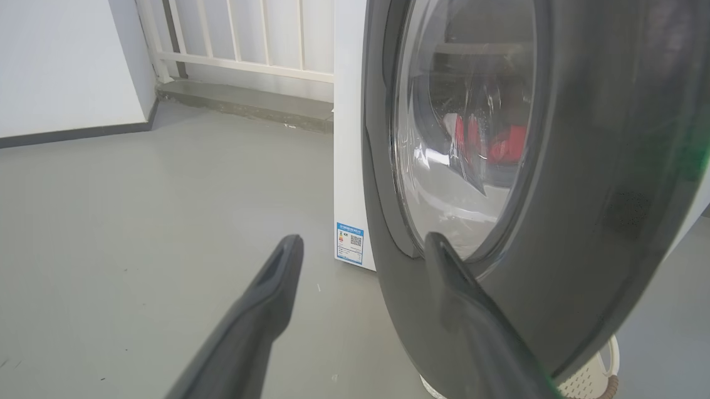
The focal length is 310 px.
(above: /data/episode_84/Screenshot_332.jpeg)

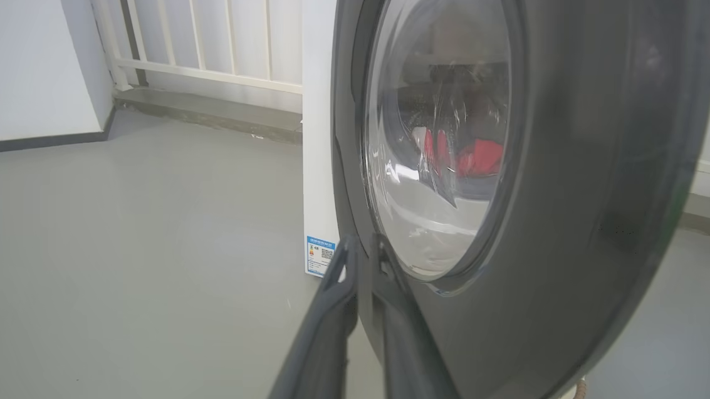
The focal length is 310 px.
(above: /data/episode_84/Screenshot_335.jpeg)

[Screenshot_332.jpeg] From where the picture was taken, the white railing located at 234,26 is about 149.0cm away.
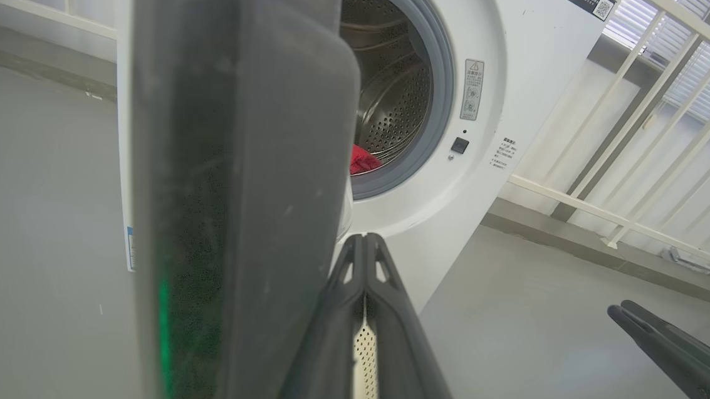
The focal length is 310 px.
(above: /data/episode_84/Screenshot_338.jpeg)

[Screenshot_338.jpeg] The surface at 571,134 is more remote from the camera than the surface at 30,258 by 81.0cm.
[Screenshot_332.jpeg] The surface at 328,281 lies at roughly 72.2cm from the camera.
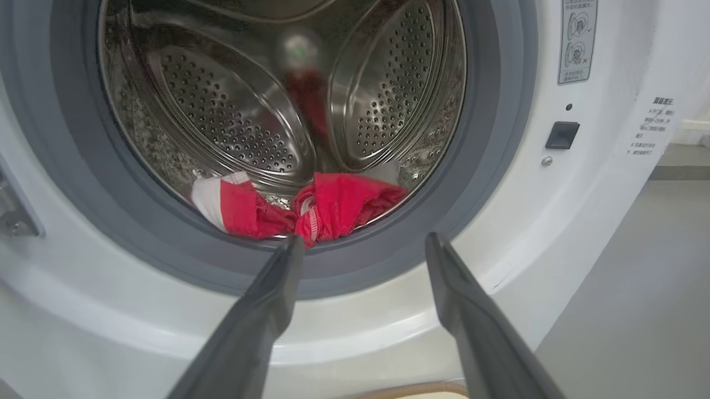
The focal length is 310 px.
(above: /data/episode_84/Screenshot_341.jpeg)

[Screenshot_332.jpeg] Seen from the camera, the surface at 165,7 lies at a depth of 159.0cm.
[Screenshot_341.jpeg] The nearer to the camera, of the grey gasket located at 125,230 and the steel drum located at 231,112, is the grey gasket.
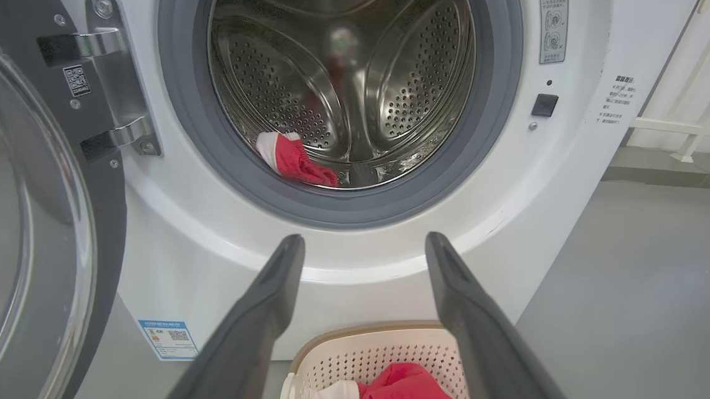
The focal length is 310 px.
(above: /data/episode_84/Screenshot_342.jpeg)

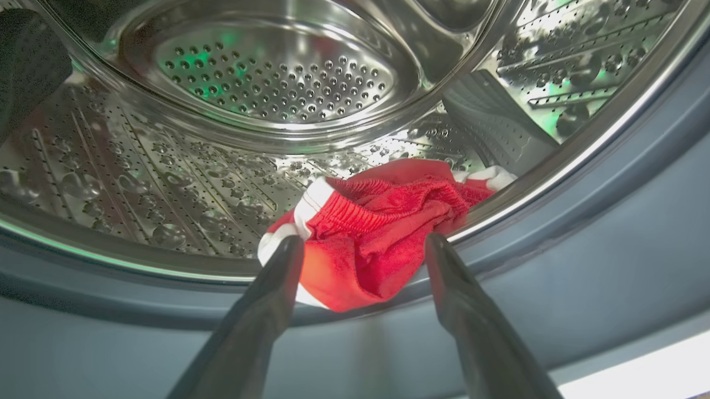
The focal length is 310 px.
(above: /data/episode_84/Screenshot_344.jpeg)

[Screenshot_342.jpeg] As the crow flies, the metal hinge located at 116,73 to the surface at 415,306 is 43.0cm.
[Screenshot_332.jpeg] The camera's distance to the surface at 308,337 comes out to 59.7cm.
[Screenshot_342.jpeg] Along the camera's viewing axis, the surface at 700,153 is 130.5cm out.
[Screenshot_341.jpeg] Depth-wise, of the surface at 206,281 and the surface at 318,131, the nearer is the surface at 206,281.
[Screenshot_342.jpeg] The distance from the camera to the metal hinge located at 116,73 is 26.2cm.
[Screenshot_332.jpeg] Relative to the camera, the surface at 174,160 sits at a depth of 123.3cm.
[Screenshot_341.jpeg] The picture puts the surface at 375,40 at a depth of 48.6cm.
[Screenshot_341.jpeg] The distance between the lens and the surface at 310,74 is 50.4cm.
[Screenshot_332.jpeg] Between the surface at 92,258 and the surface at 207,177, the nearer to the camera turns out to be the surface at 92,258.
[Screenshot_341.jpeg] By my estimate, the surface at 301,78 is 50.8cm from the camera.
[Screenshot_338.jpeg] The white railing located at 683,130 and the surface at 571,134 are 48.0cm apart.
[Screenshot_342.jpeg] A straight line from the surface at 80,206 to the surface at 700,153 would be 211.1cm long.
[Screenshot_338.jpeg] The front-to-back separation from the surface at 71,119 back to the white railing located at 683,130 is 24.0cm.
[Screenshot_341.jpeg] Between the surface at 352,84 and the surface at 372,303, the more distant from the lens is the surface at 352,84.
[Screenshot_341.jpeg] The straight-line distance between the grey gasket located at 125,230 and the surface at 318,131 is 36.9cm.
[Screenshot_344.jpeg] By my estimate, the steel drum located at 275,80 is 37.5cm from the camera.
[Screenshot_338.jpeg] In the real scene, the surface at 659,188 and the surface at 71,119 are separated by 244.9cm, point to point.
